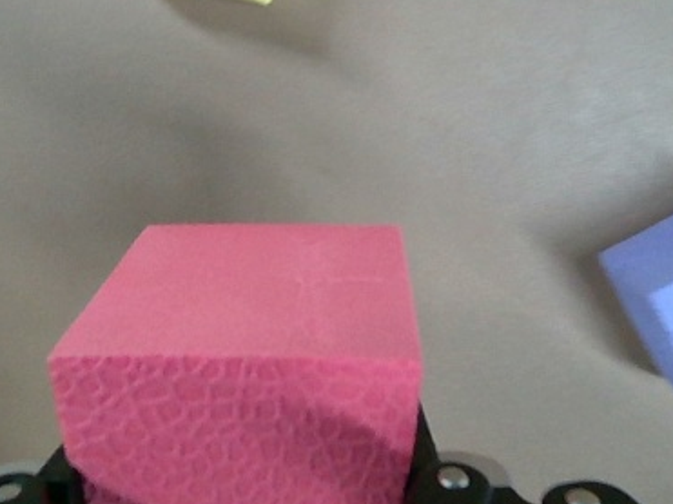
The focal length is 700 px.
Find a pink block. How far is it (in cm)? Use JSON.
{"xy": [238, 376], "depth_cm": 11.6}
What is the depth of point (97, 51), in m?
0.300
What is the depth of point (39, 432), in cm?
31.9
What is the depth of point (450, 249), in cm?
28.6
